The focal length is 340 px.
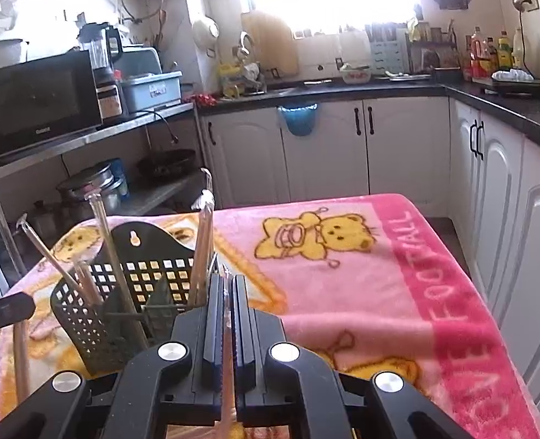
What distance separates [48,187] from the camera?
1219 millimetres

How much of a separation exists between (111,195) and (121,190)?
174mm

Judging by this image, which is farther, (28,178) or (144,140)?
(144,140)

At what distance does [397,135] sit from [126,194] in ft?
4.116

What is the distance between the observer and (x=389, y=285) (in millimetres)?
441

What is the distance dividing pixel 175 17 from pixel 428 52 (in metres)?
1.501

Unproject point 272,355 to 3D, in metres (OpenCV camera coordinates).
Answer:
(0.001, 0.034, 0.079)

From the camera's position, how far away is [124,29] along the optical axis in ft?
5.141

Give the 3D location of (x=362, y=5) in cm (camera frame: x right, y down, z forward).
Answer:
(62.2, -130.8, 173.6)

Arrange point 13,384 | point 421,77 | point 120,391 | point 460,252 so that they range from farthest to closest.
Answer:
1. point 421,77
2. point 460,252
3. point 13,384
4. point 120,391

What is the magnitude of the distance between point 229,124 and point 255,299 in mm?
1368

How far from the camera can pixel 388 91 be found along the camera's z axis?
1.367m

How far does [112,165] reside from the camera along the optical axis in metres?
1.246

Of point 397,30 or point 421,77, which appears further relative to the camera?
point 397,30

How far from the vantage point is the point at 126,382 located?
6.5cm

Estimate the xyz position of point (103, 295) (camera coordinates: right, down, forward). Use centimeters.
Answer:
(-19.9, 9.5, 36.7)

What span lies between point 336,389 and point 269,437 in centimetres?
24.9

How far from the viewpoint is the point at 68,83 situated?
0.834 metres

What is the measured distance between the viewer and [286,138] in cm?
161.3

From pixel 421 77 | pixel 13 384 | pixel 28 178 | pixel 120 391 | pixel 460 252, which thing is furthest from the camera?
pixel 421 77

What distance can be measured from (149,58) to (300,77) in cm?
93.5

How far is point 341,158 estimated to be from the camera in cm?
157.0

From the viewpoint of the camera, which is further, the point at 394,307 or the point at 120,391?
the point at 394,307
